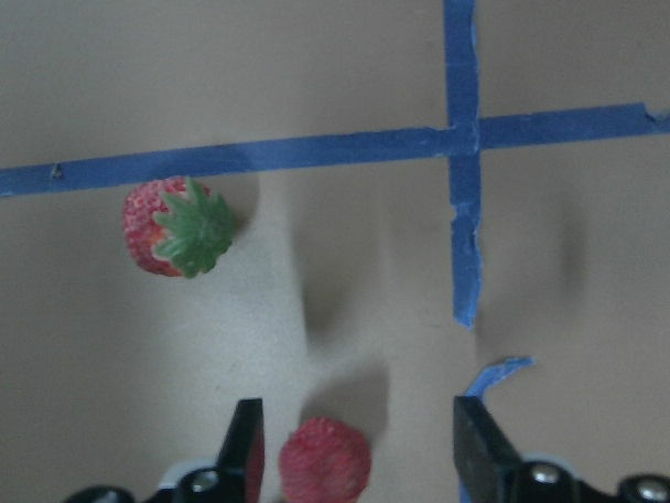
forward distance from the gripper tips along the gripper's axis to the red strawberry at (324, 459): 10 millimeters
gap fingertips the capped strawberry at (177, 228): 82 millimeters
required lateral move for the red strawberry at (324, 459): Left
